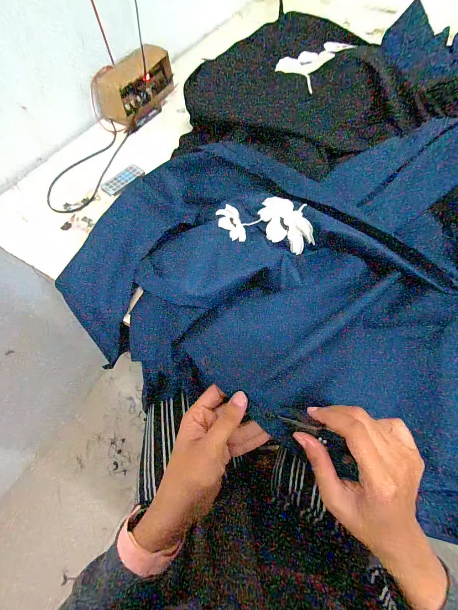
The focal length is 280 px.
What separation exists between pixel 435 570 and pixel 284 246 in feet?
1.225

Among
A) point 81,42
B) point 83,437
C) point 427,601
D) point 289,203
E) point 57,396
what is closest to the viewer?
point 427,601

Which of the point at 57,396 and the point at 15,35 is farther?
the point at 57,396

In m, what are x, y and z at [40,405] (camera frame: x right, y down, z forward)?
(-0.629, 0.337, 0.923)

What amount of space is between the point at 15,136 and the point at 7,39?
142 millimetres

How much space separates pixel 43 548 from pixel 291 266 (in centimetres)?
143.0

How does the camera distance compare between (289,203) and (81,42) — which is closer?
(289,203)

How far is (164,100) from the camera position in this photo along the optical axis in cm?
64.6

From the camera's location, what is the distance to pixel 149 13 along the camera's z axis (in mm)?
714

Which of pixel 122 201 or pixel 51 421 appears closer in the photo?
pixel 122 201

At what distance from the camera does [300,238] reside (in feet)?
1.280

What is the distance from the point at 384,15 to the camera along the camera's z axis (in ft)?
2.603

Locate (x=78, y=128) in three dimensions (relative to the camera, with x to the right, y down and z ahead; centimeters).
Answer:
(-34.0, -39.9, 62.7)

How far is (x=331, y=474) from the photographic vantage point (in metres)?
0.243

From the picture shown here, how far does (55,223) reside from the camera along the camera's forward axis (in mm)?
501

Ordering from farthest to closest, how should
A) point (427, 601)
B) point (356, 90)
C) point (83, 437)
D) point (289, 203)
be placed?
point (83, 437) > point (356, 90) > point (289, 203) > point (427, 601)

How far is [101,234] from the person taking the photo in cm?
44.9

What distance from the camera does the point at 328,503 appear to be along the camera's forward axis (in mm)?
242

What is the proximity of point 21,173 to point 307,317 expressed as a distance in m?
0.624

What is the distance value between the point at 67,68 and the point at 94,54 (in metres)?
0.068

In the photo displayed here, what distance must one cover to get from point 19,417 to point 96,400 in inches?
9.43

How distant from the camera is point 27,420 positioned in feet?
3.101

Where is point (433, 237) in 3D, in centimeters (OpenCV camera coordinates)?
(30.1, -10.0, 40.8)
